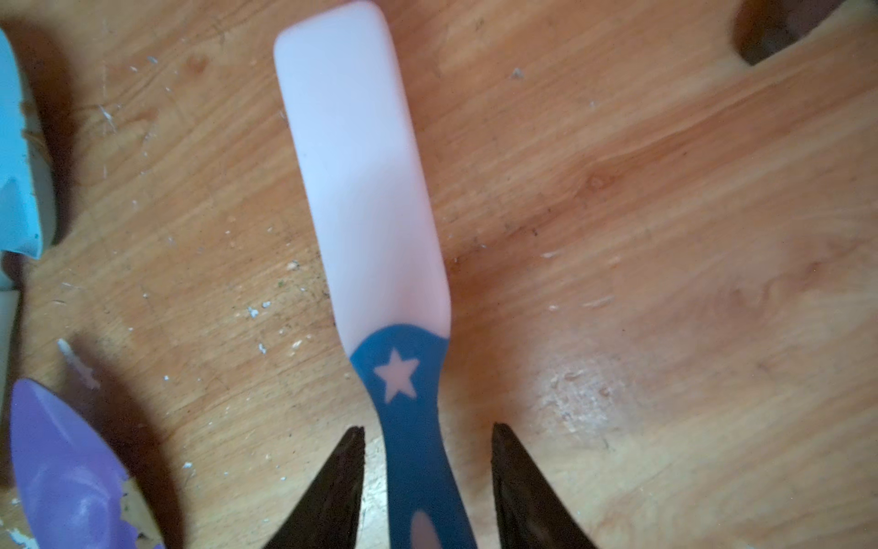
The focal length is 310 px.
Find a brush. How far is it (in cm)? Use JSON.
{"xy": [360, 167], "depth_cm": 8.8}
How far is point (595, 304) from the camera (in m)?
0.11
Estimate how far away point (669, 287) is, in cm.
10.4
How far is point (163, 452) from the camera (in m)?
0.14
